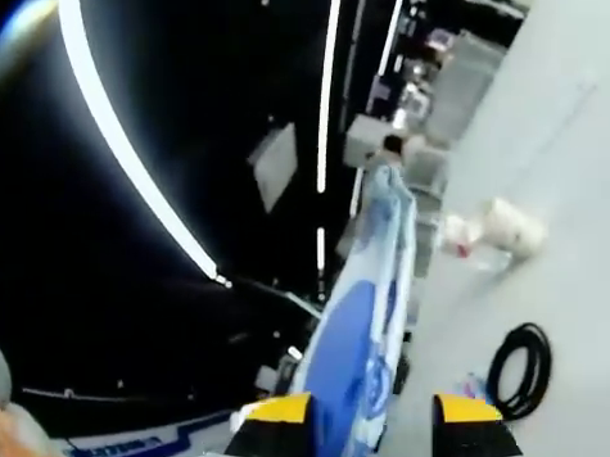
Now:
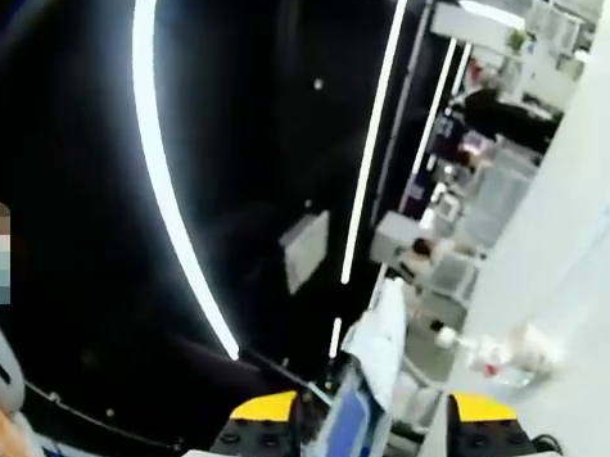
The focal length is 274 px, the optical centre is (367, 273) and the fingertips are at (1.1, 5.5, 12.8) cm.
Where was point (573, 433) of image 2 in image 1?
[559, 321]
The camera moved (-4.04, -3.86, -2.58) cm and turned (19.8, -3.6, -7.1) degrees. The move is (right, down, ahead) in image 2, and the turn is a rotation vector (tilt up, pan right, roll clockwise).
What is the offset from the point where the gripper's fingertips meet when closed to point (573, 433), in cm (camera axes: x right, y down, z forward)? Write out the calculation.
Match in image 1: (559, 321)
Lens distortion: too large to triangulate
Depth by eye ~ 20.5 cm
Right of the camera ~ 23.6 cm
Down from the camera ~ 18.4 cm
From the fingertips = (right, down, depth) - fingertips = (23.6, 18.4, 20.5) - (1.1, 5.5, 12.8) = (22.5, 12.9, 7.7) cm
If I closed now, would that point be between the fingertips? no
